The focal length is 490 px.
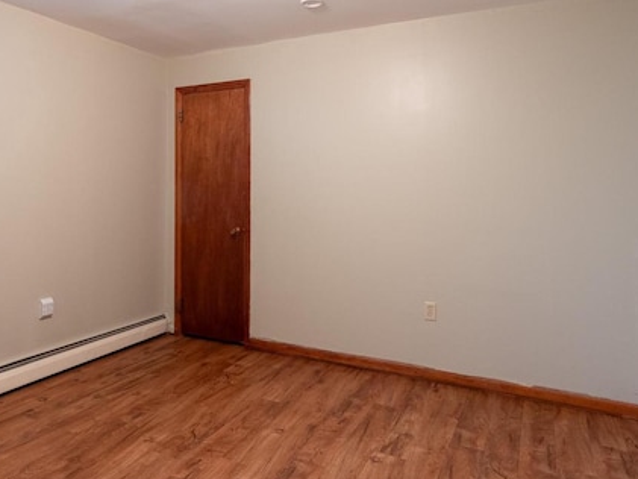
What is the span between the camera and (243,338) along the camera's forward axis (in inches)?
157

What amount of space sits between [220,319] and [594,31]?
3283 millimetres

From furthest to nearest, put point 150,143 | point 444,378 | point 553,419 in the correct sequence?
point 150,143
point 444,378
point 553,419

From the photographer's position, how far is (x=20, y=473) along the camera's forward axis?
6.83 feet

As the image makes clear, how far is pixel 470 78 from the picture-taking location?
3152 mm

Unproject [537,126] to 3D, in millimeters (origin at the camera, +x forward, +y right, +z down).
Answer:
(2998, 1309, -681)

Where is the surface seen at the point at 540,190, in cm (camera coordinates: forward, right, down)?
(301, 133, -30)

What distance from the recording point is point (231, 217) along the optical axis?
3.97 metres

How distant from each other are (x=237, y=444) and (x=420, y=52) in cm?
266

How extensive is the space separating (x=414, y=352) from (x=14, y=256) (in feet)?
8.93

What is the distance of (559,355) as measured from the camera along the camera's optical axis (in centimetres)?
302

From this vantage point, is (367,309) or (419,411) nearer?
(419,411)

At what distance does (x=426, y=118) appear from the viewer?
328cm

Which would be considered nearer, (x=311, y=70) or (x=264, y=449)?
(x=264, y=449)

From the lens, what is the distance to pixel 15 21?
2.95m

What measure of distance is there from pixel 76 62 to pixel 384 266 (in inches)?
103

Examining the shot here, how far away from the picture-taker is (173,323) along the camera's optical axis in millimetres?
4301

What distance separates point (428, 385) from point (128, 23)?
125 inches

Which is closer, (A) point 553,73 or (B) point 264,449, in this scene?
(B) point 264,449

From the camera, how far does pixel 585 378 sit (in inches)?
116

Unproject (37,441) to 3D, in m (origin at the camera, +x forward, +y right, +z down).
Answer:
(2.36, -1.41, 1.01)

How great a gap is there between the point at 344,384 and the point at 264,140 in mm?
1933

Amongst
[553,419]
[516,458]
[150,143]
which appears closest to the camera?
[516,458]
